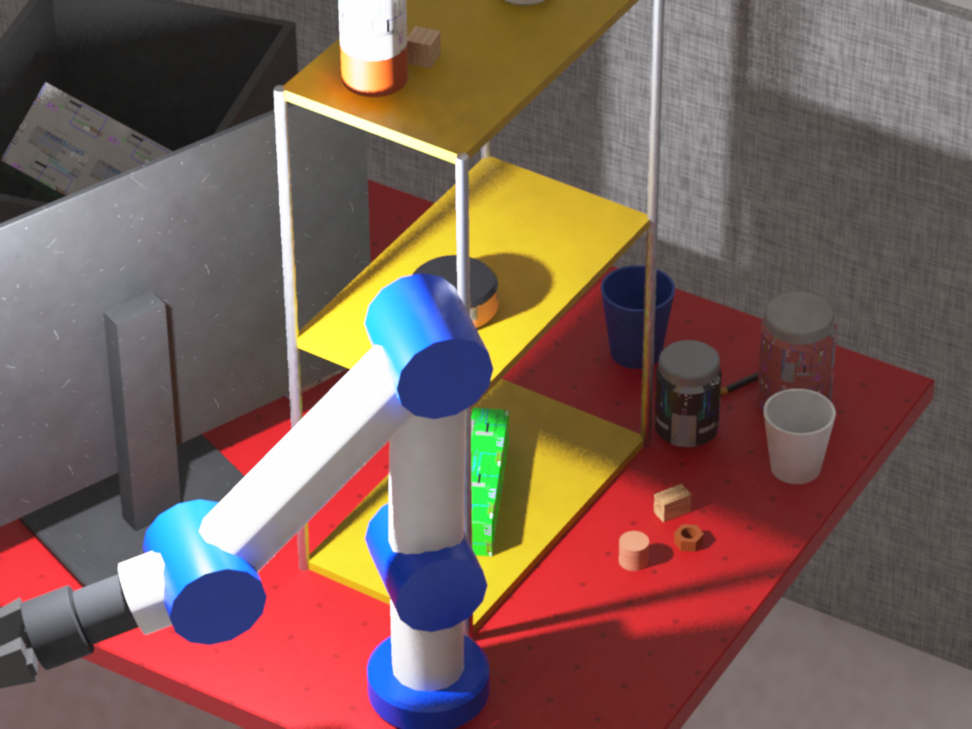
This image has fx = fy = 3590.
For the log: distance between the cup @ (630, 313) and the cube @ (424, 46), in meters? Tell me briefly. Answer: The vector from the cup @ (630, 313) to the cube @ (424, 46) has a length of 0.62m.
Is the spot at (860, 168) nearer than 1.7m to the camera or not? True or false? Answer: false
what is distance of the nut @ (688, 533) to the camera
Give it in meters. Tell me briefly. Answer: Measured from the camera, the nut @ (688, 533) is 3.65m away.
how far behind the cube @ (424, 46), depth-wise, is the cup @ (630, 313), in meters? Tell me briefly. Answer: The range offset of the cup @ (630, 313) beyond the cube @ (424, 46) is 0.54m.
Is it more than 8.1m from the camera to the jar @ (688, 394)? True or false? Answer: false
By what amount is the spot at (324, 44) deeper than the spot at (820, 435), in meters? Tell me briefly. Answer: The depth of the spot at (324, 44) exceeds that of the spot at (820, 435) by 0.77m.
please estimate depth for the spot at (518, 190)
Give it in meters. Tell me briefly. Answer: Relative to the camera, the spot at (518, 190) sits at a depth of 3.61m.
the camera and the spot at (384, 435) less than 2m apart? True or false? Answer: false
